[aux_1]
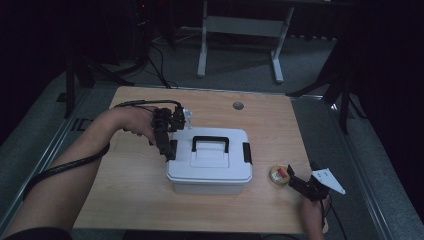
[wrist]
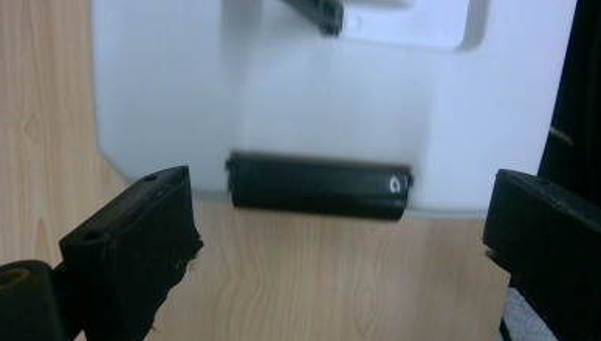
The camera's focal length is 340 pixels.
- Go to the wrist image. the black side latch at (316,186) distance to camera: 127mm
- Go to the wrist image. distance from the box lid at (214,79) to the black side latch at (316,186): 54mm
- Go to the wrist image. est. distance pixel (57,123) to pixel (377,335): 325mm
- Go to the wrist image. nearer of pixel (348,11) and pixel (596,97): pixel (348,11)
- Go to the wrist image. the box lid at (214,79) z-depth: 124mm
